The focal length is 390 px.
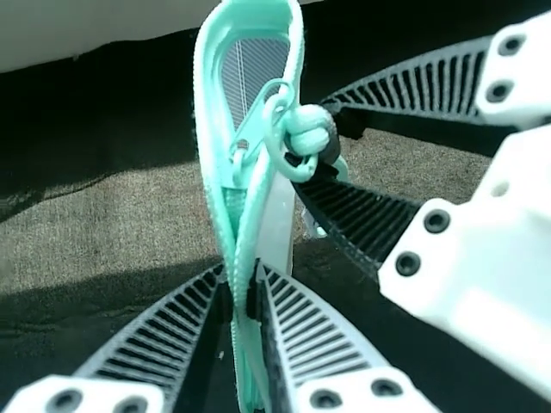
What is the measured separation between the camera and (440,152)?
0.339m

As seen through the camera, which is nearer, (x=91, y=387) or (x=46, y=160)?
(x=91, y=387)

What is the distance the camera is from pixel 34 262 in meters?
0.365

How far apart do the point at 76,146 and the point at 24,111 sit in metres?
0.086

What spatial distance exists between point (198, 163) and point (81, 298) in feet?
0.524

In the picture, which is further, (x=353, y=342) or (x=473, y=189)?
(x=473, y=189)

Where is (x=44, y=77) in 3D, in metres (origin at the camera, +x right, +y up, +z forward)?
(-0.255, 0.150, 0.438)

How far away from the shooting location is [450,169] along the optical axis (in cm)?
33.3

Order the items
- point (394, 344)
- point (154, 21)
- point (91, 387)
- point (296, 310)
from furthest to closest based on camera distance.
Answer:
point (154, 21) → point (394, 344) → point (296, 310) → point (91, 387)

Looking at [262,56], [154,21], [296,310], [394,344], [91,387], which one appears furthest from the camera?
[154,21]

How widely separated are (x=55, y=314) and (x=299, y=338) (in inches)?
12.85

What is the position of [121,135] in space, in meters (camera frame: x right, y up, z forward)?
(-0.153, 0.078, 0.399)

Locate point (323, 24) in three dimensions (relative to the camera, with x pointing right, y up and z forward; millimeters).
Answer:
(53, 193, 404)

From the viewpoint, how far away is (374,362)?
0.080 metres

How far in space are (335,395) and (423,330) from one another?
9.90 inches

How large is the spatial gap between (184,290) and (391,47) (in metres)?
0.354

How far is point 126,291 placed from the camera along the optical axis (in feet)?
1.119

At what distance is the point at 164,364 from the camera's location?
86 millimetres

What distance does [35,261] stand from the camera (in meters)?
0.365

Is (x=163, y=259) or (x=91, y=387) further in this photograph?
(x=163, y=259)

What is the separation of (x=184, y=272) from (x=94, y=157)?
6.31 inches

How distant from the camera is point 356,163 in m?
0.348

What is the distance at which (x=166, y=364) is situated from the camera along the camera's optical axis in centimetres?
8.6
